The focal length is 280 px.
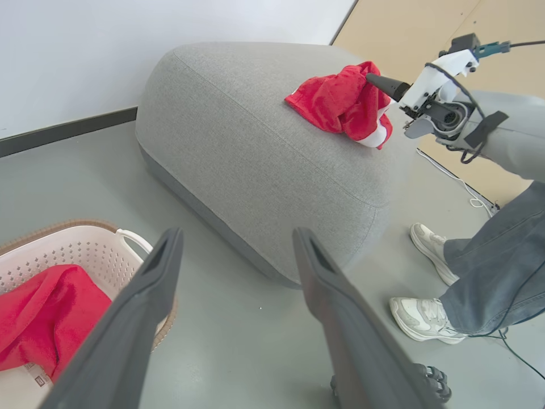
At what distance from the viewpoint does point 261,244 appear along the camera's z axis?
1.850 ft

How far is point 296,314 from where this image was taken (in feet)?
2.174

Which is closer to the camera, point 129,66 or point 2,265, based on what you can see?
point 2,265

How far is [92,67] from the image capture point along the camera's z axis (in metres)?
0.610

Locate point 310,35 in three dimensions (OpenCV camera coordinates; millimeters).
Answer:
(203, -913, 1515)

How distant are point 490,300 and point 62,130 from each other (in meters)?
1.125

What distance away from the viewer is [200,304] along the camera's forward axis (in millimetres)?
567

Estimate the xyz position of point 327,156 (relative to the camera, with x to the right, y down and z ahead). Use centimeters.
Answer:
(8.9, -7.9, 47.4)

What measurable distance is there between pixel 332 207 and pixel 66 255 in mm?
433

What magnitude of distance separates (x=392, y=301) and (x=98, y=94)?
3.095ft

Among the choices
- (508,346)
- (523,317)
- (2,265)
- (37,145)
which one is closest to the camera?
(2,265)

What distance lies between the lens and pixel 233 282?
636mm

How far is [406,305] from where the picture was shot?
0.760 metres

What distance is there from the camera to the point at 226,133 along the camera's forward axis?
49.6 centimetres

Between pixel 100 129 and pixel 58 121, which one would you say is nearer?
pixel 58 121

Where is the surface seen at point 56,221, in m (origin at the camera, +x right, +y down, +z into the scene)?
(-0.442, 0.035, 0.530)

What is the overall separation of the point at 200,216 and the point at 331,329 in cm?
62.0

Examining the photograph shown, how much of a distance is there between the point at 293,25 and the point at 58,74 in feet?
3.557

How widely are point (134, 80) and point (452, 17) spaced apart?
159.5 cm

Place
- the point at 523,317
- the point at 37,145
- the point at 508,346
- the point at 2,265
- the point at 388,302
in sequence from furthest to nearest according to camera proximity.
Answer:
the point at 508,346
the point at 388,302
the point at 523,317
the point at 37,145
the point at 2,265

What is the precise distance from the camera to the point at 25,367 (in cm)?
35.8

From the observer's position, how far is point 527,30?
1346 millimetres

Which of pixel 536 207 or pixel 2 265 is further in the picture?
pixel 536 207
